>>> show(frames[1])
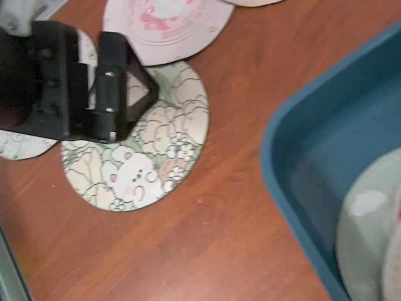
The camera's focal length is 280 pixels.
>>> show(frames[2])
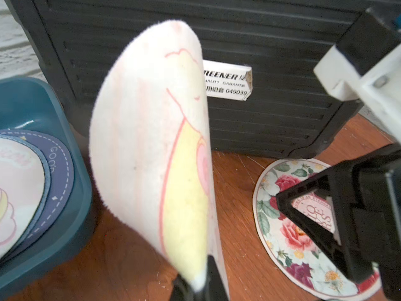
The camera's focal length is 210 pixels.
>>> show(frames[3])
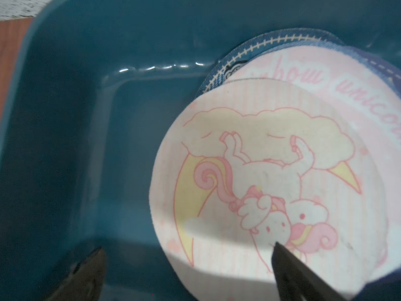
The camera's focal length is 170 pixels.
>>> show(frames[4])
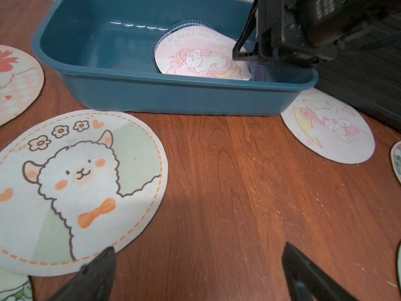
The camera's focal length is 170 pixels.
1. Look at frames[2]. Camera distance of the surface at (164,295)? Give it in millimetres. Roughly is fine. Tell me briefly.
I'd estimate 230 mm.
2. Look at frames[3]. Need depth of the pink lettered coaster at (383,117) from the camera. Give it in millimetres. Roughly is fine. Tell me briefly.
The pink lettered coaster at (383,117) sits about 134 mm away.
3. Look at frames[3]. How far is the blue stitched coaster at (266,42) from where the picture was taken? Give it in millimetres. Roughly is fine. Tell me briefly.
Maybe 153 mm.
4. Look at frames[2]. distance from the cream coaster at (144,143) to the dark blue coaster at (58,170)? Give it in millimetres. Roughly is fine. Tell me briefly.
That's roughly 279 mm.
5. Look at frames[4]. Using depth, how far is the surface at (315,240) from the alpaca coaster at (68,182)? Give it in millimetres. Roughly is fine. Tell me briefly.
Somewhere around 276 mm.
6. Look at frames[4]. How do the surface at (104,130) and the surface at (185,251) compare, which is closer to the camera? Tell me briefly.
The surface at (185,251), by the look of it.
